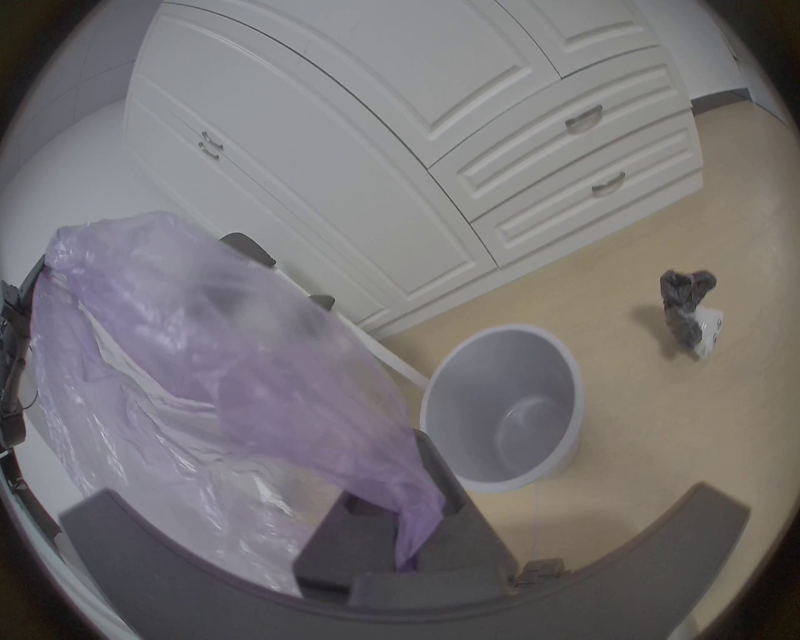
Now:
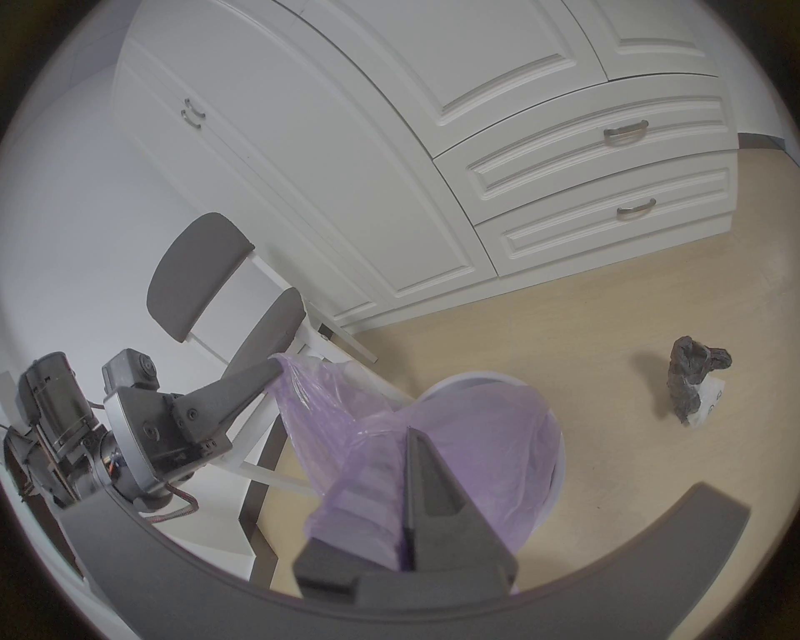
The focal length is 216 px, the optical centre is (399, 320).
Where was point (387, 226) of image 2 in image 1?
[394, 232]
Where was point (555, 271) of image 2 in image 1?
[549, 255]
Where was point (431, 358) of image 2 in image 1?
[447, 351]
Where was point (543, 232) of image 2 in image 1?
[531, 219]
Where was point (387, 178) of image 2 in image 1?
[391, 190]
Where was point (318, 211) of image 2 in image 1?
[332, 226]
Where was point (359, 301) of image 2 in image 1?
[373, 309]
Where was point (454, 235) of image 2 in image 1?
[454, 233]
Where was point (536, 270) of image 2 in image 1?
[531, 256]
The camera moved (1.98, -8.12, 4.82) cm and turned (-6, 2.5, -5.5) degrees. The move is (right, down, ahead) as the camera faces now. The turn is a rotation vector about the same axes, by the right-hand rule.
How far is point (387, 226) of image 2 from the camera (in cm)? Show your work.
Same point in image 1: (394, 232)
Lens distortion: small
With the camera's turn undone = (394, 232) rotated by (6, -2.5, 5.5) degrees = (394, 204)
Parallax in y = 204 − 226 = -22 px
Pixels from centre = 204 − 320 = -116 px
Depth = (focal length × move down − pixels from centre × move ahead) ÷ parallax = (216 × (-8.12) − (-116) × 4.82) ÷ (-22) = (-1753.92 − (-559.12)) ÷ (-22) = -1194.8 ÷ (-22) = 54.3 cm
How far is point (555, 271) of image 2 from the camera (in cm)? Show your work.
Same point in image 1: (549, 255)
Lens distortion: too large to triangulate
Depth by eye ≈ 52.2 cm
